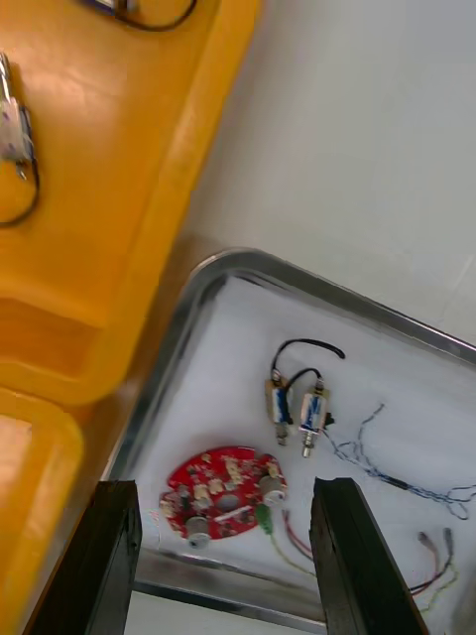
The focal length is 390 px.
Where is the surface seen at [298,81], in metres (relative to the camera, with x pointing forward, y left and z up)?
(0.232, -0.042, 0.136)

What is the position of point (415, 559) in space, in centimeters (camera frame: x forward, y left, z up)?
(33.0, -16.0, -21.5)

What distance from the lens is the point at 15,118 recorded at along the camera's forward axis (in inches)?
8.08

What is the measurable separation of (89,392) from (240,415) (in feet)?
0.393

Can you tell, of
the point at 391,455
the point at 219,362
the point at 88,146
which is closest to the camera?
the point at 88,146

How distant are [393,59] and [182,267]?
7.12 inches

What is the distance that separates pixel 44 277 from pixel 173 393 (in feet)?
0.370

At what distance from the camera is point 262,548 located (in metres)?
0.313

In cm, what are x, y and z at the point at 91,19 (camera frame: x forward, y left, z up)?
(21.0, 7.5, 15.7)

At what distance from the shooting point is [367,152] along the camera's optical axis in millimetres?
247

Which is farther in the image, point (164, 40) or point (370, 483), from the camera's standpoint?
point (370, 483)

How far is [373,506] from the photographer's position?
12.37 inches

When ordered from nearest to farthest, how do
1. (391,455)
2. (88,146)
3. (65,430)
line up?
(65,430)
(88,146)
(391,455)

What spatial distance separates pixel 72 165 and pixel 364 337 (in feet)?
0.724

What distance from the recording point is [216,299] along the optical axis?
25.6 cm

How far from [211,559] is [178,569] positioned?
1.09 inches

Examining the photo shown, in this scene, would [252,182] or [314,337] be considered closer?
[252,182]

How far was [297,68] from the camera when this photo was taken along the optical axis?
230mm

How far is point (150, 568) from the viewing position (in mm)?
288

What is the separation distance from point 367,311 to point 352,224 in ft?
0.196

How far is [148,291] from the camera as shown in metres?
0.187

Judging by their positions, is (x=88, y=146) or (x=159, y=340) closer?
(x=88, y=146)

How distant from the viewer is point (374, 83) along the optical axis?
9.32 inches
